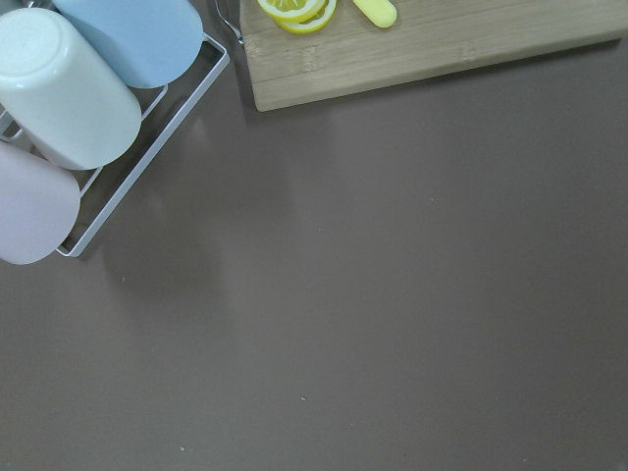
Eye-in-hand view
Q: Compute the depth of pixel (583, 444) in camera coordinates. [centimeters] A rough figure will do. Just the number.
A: 37
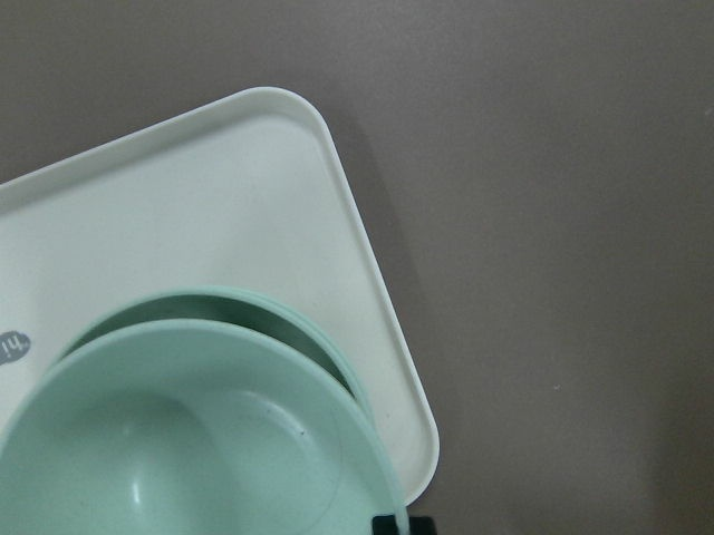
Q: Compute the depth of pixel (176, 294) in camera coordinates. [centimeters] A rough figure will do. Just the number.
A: 27
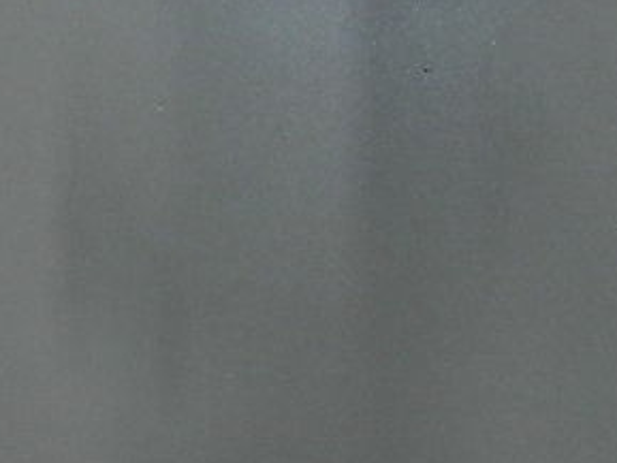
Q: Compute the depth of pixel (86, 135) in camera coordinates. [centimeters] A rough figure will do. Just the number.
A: 32
